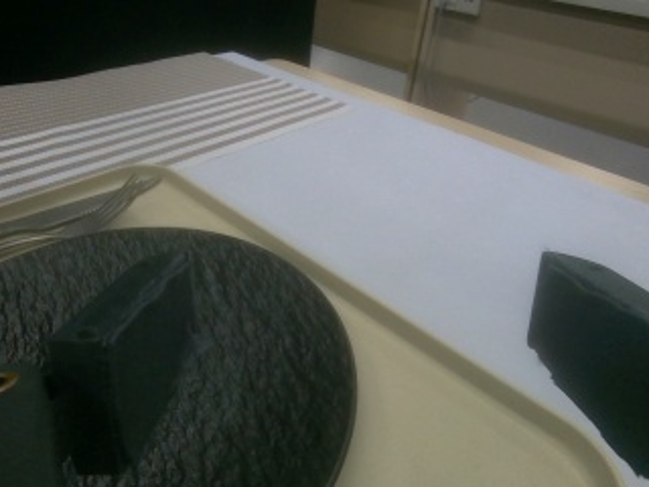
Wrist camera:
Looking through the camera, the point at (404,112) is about 55.0 centimetres away.
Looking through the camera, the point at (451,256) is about 32.2 centimetres away.
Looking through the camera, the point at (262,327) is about 23.1 centimetres away.
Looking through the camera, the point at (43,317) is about 22.9 centimetres away.
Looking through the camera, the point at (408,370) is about 23.5 centimetres away.
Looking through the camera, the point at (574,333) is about 8.2 centimetres away.
